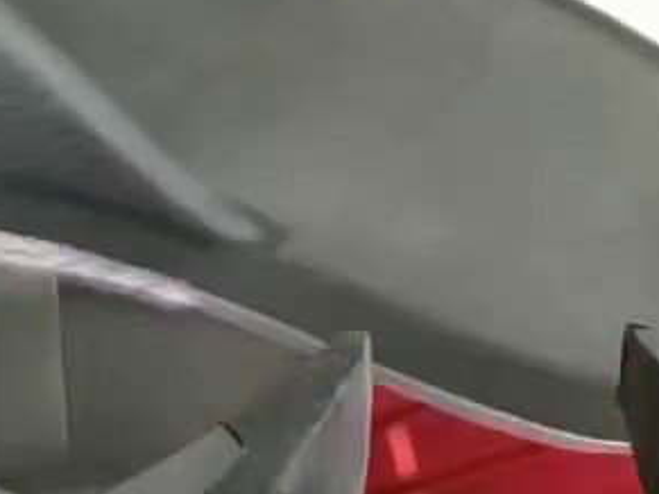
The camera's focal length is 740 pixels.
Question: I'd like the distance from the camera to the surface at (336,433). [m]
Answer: 0.080 m

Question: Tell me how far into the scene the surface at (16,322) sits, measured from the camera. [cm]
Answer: 25.8 cm

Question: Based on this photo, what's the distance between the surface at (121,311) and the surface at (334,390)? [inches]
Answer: 9.9 in

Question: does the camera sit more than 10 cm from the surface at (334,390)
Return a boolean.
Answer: false

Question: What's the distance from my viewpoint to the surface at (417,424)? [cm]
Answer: 31.7 cm

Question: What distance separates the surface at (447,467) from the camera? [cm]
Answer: 30.3 cm

